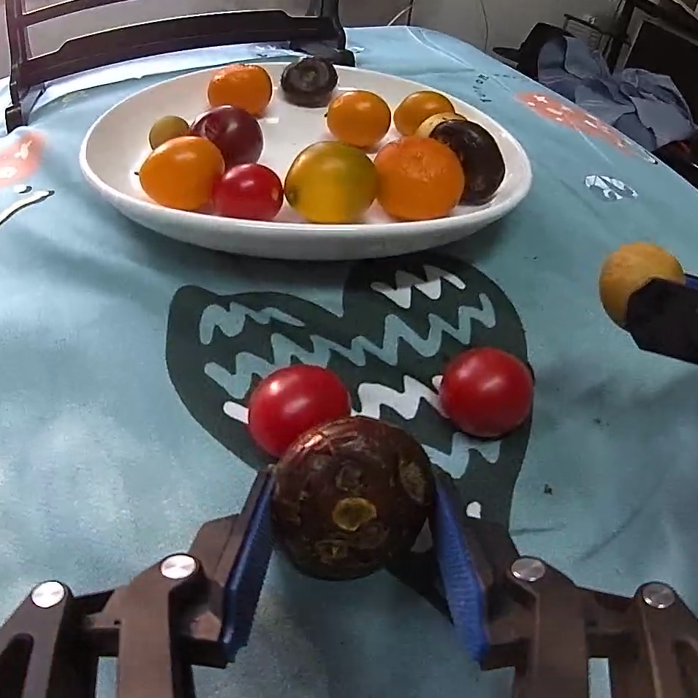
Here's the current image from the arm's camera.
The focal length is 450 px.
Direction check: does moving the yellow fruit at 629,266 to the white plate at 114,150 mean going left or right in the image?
left
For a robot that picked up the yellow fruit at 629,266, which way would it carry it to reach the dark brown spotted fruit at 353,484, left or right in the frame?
left
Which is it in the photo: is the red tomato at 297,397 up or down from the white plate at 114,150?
down
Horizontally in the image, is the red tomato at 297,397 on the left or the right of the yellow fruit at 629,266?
left
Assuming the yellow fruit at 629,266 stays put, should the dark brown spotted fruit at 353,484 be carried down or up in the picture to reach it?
up
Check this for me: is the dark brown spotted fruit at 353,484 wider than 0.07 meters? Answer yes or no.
no
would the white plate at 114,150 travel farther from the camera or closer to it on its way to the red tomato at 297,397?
closer
